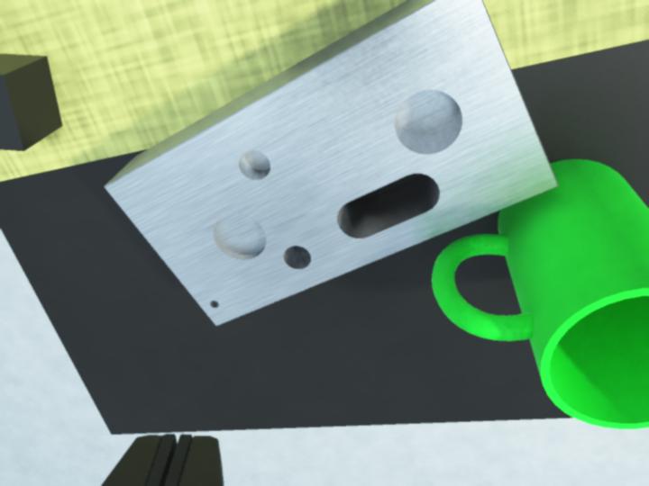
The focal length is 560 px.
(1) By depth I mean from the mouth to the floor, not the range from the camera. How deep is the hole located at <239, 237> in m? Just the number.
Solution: 0.005
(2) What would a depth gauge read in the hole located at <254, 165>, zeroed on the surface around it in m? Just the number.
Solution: 0.011
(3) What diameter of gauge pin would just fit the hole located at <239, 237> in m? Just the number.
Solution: 0.026
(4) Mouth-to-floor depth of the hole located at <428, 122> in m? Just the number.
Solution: 0.023
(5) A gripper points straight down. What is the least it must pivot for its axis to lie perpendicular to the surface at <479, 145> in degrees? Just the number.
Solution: 0
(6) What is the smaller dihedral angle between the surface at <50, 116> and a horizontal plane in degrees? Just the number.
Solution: 90
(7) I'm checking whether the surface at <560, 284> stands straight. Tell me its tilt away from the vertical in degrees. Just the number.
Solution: 0
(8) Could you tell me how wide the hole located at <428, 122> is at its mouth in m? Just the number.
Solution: 0.028
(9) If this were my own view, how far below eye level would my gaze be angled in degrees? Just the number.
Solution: 58
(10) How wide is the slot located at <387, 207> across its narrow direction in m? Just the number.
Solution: 0.020
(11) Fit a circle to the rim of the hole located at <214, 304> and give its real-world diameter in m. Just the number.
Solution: 0.005
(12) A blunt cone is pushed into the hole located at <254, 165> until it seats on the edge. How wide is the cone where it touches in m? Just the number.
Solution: 0.014
